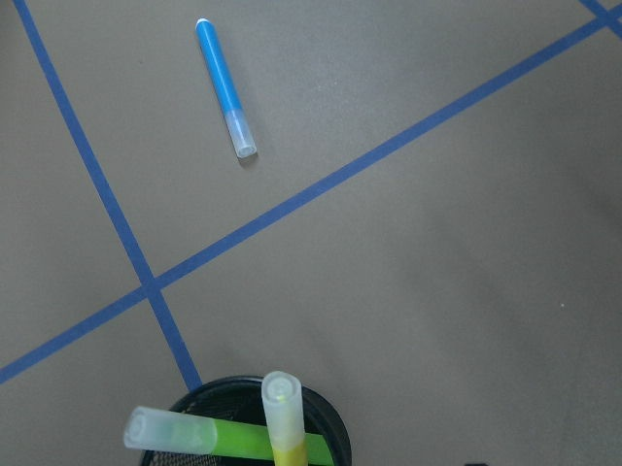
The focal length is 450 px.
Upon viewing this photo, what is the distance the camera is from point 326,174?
0.33 metres

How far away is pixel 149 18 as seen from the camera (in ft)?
1.31

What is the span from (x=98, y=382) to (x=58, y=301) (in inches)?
2.67

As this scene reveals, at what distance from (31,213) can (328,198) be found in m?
0.23

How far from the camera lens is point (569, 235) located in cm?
29.2

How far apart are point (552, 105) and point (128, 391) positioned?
0.35m

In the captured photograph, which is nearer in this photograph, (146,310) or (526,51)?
(146,310)

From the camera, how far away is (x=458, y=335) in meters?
0.28

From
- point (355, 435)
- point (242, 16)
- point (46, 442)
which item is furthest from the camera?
point (242, 16)

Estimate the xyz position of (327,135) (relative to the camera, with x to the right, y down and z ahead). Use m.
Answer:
(0.012, -0.075, 0.339)

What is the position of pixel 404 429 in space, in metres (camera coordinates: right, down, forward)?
(0.056, 0.116, 0.269)

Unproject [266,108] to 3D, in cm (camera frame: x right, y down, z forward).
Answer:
(-3.5, -9.9, 35.3)

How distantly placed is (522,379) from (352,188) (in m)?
0.16

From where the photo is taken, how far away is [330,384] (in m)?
0.28

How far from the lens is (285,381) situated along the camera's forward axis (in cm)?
17.6

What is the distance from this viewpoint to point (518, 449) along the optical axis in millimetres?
257

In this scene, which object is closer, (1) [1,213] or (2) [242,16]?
(1) [1,213]

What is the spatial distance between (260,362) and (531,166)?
22.6 centimetres

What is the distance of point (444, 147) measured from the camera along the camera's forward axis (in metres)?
0.32

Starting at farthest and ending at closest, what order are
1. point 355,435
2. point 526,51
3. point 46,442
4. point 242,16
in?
point 242,16
point 526,51
point 46,442
point 355,435

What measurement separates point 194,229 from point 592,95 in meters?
0.30

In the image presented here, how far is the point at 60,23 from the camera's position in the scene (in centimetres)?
41.1

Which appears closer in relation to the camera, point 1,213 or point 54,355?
point 54,355
